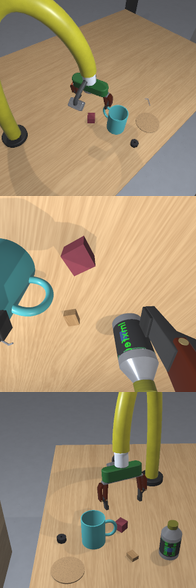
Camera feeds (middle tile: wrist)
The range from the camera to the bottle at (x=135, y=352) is 21.2 centimeters.
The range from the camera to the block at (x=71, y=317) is 25.1 centimeters.
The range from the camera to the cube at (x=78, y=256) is 16.0 centimeters.
